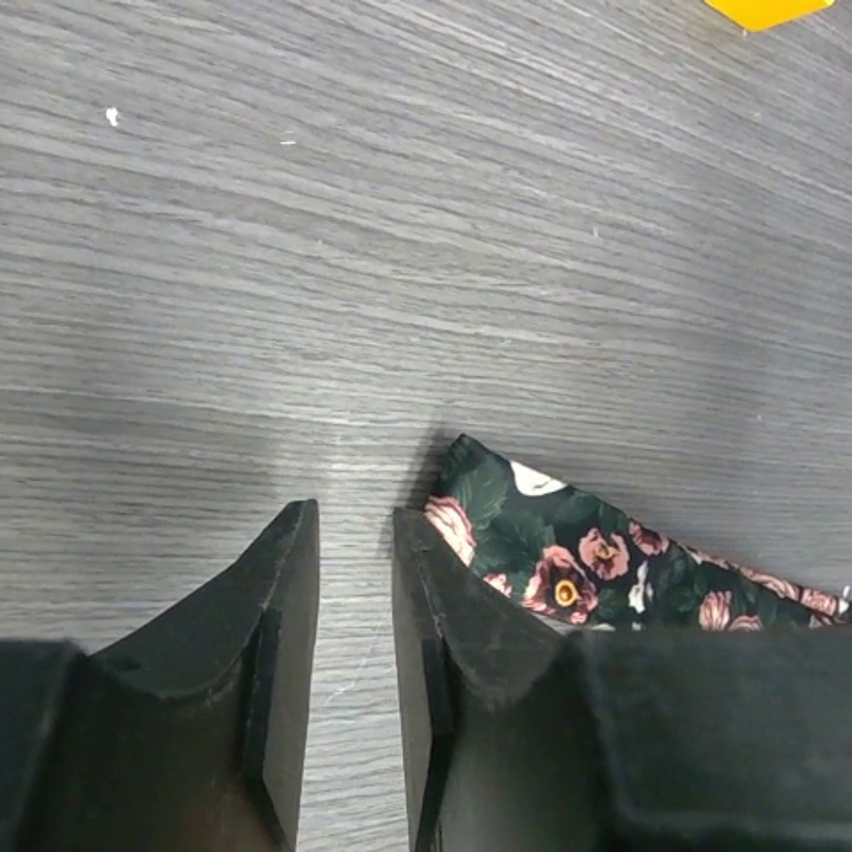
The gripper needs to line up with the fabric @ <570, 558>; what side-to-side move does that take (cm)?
5.7 cm right

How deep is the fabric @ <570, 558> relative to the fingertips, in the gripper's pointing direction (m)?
about 0.020 m

